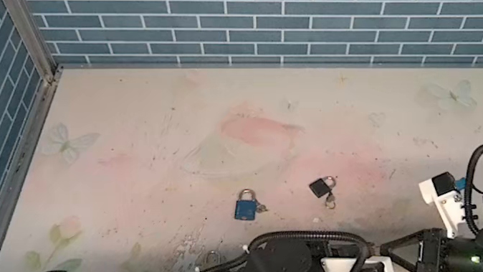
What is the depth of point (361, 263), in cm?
61.7
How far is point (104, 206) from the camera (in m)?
1.01
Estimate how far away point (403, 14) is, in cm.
116.5
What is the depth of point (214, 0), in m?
1.13
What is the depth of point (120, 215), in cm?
99.1
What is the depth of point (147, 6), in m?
1.14
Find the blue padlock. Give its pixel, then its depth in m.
(245, 207), 0.992 m
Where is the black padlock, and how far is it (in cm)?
(320, 187), 102.3 cm
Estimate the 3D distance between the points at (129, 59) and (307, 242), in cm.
73.5
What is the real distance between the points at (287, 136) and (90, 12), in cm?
50.8
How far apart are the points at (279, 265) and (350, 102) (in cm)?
62.6
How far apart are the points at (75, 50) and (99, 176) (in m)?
0.35
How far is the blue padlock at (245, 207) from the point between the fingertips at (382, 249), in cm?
31.3
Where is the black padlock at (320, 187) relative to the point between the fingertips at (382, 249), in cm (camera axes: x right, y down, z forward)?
-6.9, -5.3, 25.9
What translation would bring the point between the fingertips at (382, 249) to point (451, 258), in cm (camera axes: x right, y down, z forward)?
7.4, -0.9, -8.2
